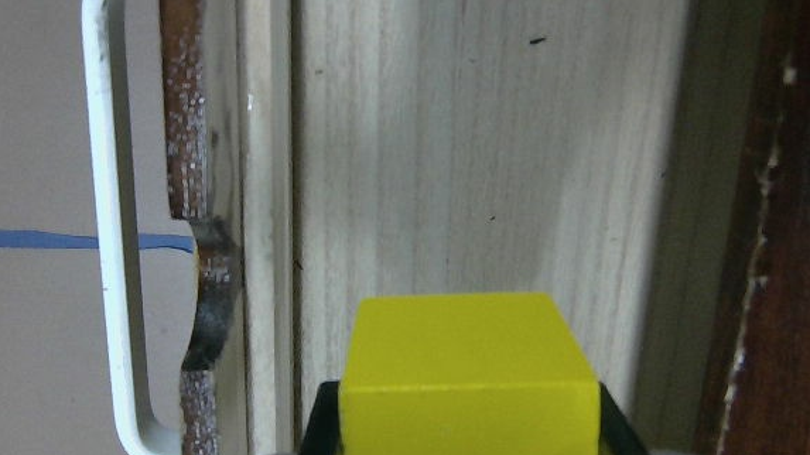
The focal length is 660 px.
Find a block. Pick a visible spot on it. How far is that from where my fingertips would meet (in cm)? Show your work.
Where the fingertips would meet: at (460, 417), depth ≈ 16.0 cm
Block: at (470, 392), depth ≈ 12.3 cm
Forward = object depth - fingertip depth = 12.3 - 16.0 = -3.7 cm
Right of the fingertips ≈ -0.1 cm
Down from the fingertips ≈ -1.8 cm
Distance = sqrt(forward^2 + right^2 + down^2) = sqrt((-3.7)^2 + (-0.1)^2 + (-1.8)^2) = 4.1 cm
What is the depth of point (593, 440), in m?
0.125
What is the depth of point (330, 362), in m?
0.243
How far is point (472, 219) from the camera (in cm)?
23.3
